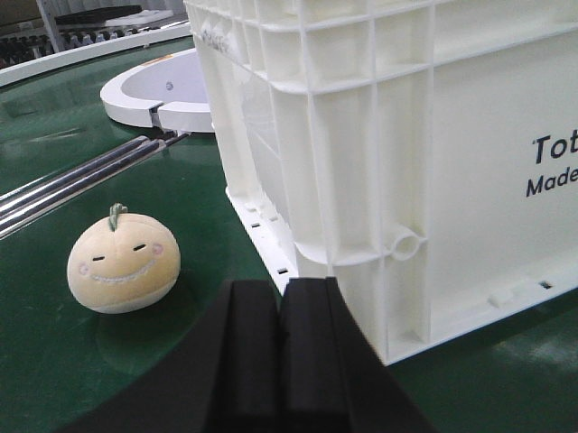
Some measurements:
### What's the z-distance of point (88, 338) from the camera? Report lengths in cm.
33.2 cm

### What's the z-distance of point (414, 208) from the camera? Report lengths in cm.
23.2 cm

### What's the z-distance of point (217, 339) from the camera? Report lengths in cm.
8.4 cm

